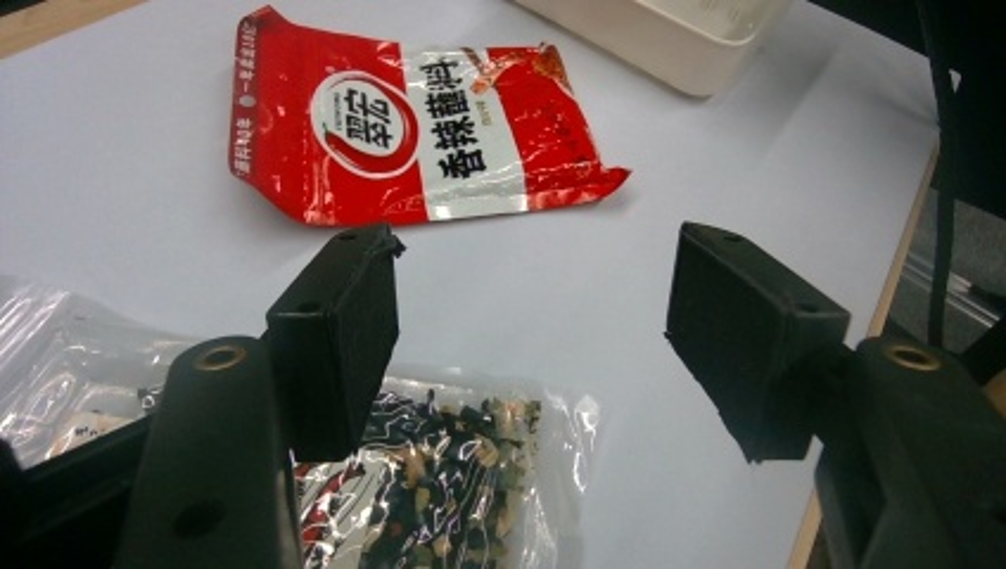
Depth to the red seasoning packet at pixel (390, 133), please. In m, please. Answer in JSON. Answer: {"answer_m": 0.313}
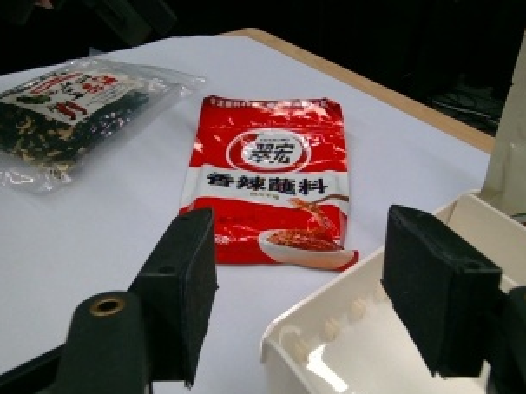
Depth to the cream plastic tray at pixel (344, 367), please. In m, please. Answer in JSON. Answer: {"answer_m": 0.232}
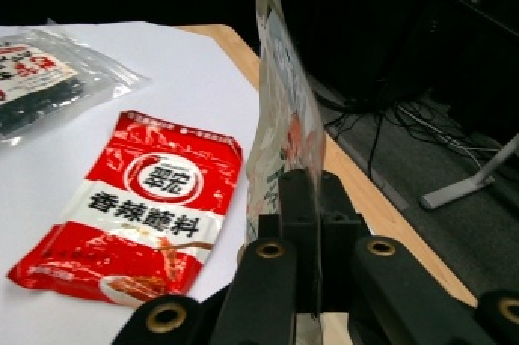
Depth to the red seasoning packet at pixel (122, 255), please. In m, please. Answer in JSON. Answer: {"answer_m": 0.291}
